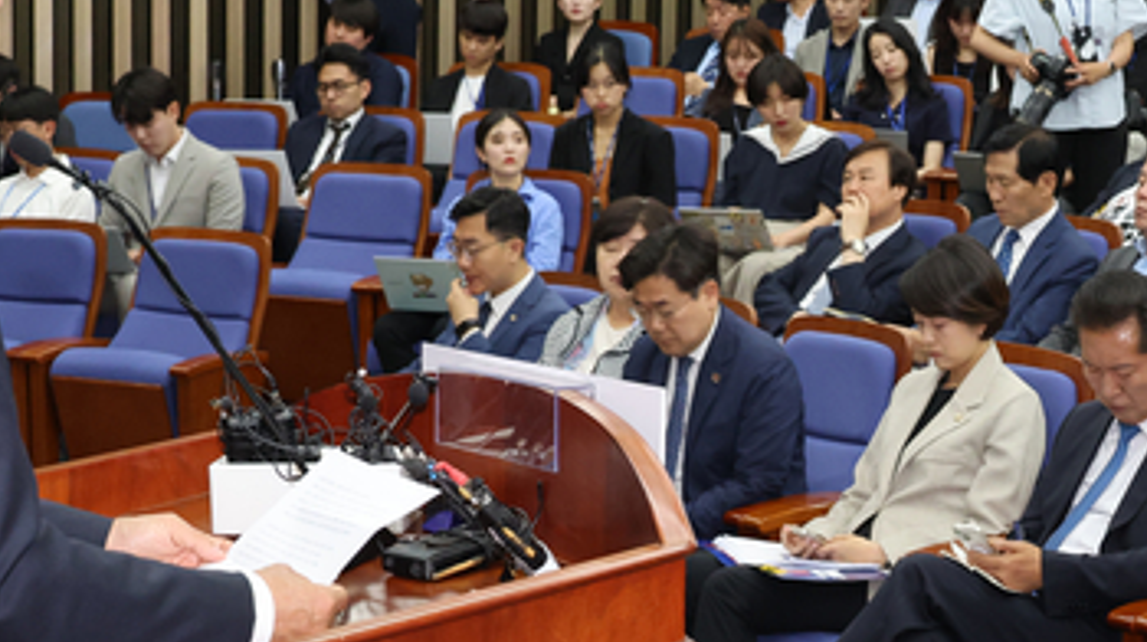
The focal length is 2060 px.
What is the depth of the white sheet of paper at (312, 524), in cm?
186.0
